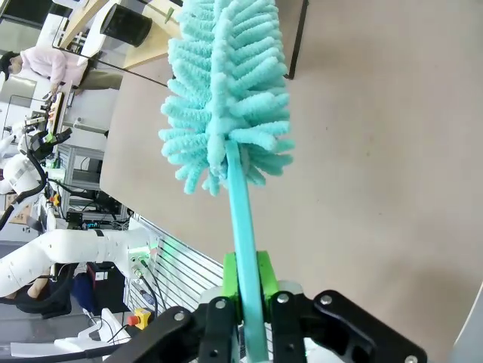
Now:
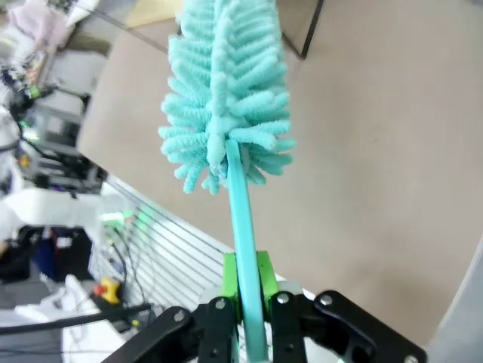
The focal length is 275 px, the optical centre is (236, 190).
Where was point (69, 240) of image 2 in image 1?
[107, 274]
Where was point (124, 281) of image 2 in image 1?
[155, 311]
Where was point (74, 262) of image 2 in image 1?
[111, 294]
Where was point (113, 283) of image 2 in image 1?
[145, 313]
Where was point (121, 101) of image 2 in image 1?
[136, 139]
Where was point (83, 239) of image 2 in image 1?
[117, 273]
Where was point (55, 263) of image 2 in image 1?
[94, 297]
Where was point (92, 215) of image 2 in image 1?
[119, 250]
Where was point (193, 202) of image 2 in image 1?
[208, 232]
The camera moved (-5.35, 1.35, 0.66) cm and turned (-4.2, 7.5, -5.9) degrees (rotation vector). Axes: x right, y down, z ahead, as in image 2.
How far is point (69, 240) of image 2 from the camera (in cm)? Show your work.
In image 1: (107, 274)
Lens distortion: too large to triangulate
Depth ≈ 166.1 cm
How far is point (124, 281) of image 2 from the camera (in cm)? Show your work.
In image 1: (155, 311)
Lens distortion: too large to triangulate
Depth ≈ 82.5 cm
